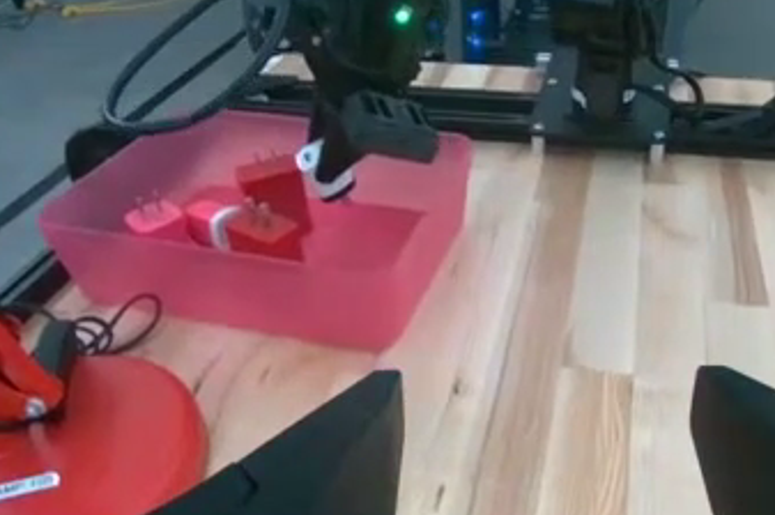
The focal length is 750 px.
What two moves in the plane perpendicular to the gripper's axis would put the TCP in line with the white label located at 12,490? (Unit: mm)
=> Shift 244 mm left and 168 mm down.
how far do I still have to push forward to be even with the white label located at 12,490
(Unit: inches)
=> Something like 8.0 in.
